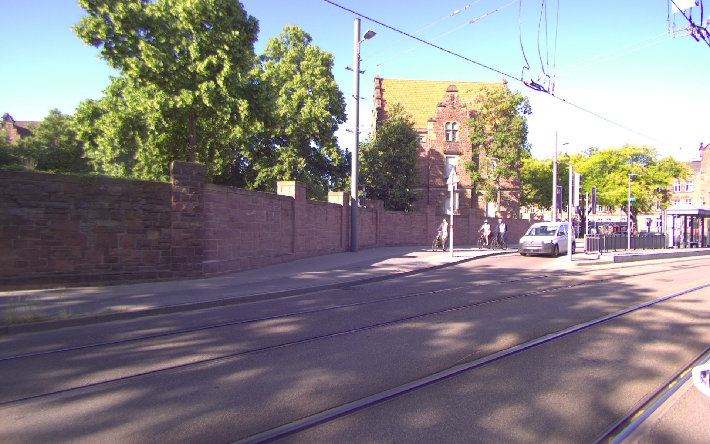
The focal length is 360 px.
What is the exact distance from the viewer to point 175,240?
8790 mm

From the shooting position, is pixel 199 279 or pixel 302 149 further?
pixel 302 149

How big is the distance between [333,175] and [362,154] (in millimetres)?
7501

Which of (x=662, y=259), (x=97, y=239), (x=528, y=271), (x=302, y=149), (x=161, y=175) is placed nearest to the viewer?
(x=97, y=239)

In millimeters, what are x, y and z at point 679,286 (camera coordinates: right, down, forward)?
(8449, 1572, 9572)

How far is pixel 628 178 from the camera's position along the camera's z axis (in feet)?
174

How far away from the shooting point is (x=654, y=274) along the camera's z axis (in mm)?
11885

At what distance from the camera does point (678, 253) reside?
21.4m

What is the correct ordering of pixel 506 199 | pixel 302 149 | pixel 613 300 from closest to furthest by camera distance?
pixel 613 300 → pixel 302 149 → pixel 506 199

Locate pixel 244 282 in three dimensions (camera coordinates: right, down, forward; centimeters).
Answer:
(-259, 127, 834)

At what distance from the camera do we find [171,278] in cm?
870

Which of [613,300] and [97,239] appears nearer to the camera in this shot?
[613,300]

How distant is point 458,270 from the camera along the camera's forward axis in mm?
12056

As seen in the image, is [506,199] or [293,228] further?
[506,199]

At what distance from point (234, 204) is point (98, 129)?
10392 mm

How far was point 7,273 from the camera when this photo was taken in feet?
23.6

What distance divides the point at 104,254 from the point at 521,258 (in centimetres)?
1518

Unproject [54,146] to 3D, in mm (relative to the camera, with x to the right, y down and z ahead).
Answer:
(-49733, -12356, 59781)

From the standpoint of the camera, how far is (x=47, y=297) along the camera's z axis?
6.57 meters

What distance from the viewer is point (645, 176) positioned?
48356 mm

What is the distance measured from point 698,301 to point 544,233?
12225 millimetres

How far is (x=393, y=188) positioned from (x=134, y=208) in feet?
59.8

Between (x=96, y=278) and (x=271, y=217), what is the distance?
5.05 meters
